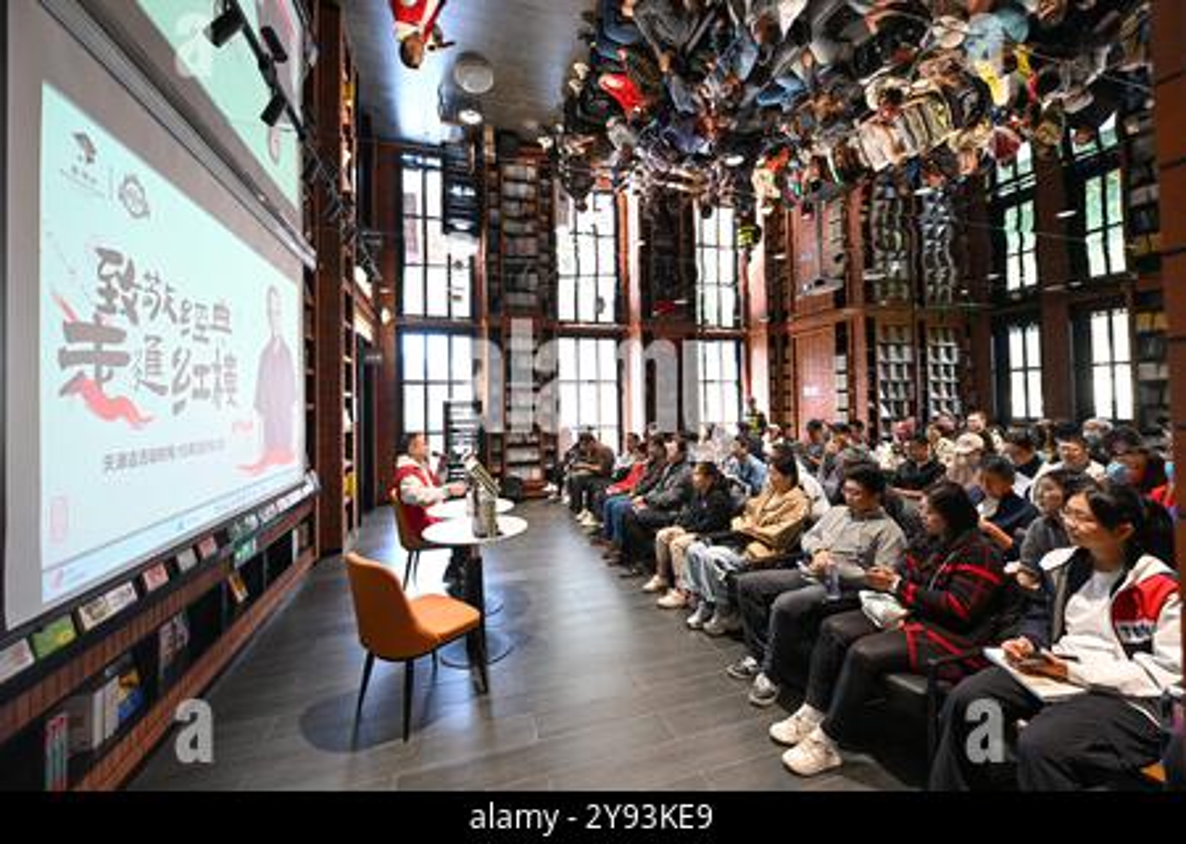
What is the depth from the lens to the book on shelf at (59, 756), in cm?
154.5
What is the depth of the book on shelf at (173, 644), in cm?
231.2
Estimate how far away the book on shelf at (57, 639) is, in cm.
139.1
